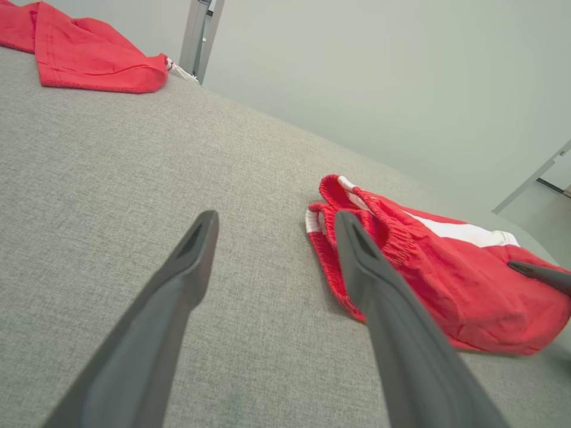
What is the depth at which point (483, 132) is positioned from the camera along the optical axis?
74.6cm

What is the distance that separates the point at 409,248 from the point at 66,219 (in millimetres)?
252

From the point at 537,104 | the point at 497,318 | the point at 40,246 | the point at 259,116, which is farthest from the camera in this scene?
the point at 537,104

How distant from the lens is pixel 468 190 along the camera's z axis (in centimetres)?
85.9

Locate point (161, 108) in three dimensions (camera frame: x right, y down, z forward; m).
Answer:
(-0.132, -0.113, 0.299)

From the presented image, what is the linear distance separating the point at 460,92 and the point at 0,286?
2.779ft

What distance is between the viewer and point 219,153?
10.99 inches

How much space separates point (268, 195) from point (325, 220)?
5.6 centimetres

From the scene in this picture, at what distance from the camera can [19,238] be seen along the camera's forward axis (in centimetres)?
15.3

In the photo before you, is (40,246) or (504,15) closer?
(40,246)

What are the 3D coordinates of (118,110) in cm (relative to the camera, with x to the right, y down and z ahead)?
(-16.0, -9.9, 26.3)

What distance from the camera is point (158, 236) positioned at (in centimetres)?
18.9

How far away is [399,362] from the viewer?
0.212ft

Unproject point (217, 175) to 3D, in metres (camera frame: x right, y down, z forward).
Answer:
(-0.060, -0.035, 0.253)

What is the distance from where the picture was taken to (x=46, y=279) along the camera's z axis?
14.8 centimetres

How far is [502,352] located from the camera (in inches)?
10.22

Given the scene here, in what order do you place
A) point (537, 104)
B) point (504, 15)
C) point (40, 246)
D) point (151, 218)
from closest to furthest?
point (40, 246), point (151, 218), point (504, 15), point (537, 104)

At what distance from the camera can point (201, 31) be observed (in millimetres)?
615

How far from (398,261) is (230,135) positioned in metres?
0.210

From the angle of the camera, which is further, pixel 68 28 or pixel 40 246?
pixel 68 28

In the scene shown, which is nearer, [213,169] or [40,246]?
[40,246]

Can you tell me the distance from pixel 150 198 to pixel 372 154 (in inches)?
27.59

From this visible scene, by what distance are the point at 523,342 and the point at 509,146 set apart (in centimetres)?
70.4
